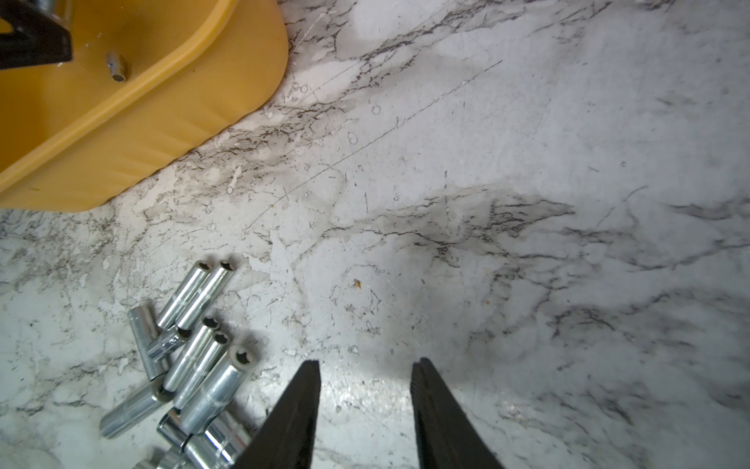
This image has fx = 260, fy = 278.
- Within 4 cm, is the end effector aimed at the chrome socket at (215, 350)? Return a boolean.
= False
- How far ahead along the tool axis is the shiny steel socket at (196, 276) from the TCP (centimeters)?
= 7.8
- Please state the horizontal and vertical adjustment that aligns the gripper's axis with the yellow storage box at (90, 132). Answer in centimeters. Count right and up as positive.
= [-14.3, 6.9]
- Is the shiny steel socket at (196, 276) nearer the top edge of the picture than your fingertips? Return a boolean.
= True
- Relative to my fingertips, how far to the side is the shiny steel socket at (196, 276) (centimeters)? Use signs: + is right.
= -11.3
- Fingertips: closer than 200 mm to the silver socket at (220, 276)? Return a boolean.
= True
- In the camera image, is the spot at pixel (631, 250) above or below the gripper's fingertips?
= Above
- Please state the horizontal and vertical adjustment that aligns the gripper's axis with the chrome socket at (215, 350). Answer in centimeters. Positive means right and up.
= [-9.6, -4.9]
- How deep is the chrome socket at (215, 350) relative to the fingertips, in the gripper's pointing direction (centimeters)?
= 5.2
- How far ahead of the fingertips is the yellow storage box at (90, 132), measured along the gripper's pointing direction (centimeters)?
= 7.7
